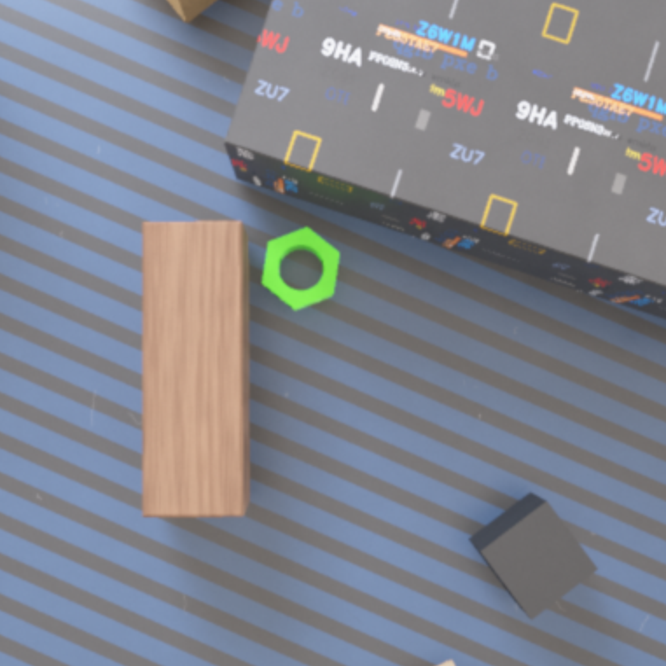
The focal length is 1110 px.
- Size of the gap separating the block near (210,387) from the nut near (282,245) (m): 0.007 m
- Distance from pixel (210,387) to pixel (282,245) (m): 0.080 m
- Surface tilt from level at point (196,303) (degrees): 0°
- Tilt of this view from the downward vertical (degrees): 2°
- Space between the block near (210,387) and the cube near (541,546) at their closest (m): 0.101 m
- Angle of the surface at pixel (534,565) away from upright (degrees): 90°
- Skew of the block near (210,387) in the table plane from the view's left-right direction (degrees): 89°
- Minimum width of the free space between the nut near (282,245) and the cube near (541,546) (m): 0.126 m
